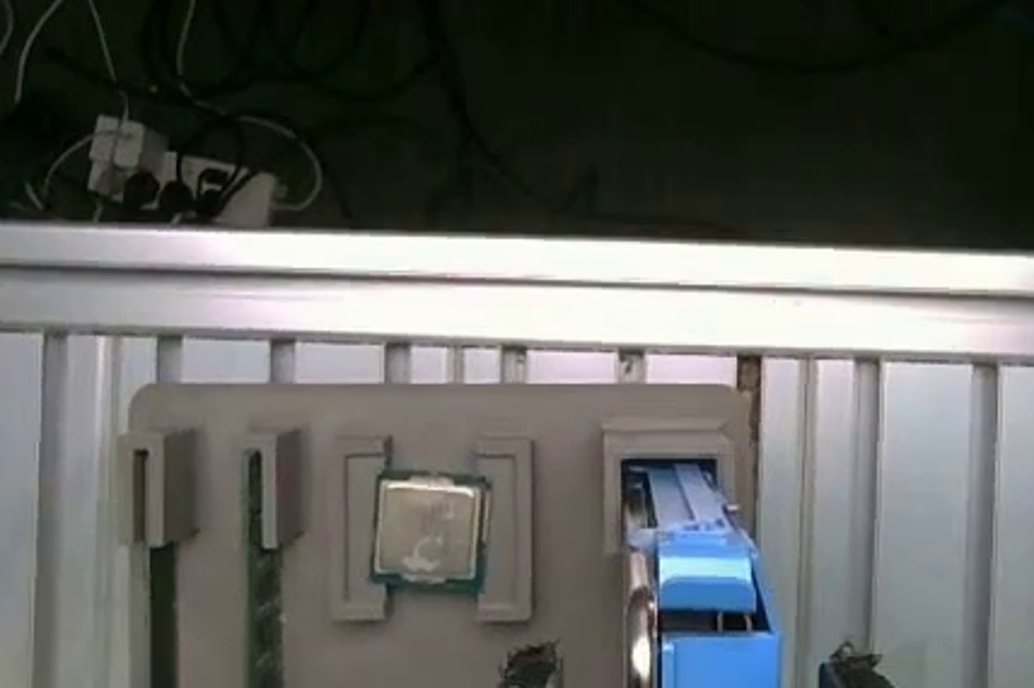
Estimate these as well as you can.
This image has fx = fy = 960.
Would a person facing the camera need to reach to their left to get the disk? yes
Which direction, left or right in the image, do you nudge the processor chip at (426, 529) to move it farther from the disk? left
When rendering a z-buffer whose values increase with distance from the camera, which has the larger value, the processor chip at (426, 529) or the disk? the processor chip
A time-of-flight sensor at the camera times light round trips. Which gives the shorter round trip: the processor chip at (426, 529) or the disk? the disk
